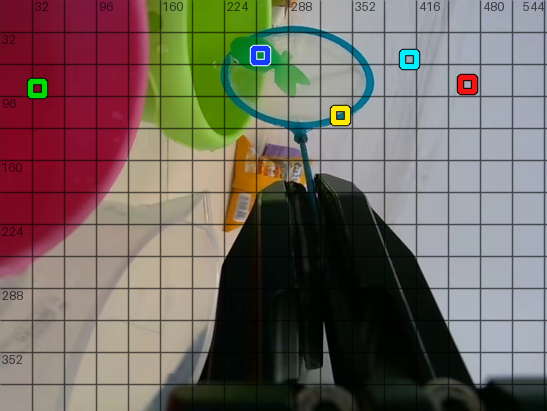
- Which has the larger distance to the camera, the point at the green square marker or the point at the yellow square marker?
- the point at the yellow square marker
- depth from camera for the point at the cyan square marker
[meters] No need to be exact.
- 0.62 metres
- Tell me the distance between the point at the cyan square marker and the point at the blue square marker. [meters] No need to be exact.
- 0.55 metres
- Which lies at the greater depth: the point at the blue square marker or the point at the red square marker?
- the point at the red square marker
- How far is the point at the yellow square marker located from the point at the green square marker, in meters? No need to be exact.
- 0.12 metres
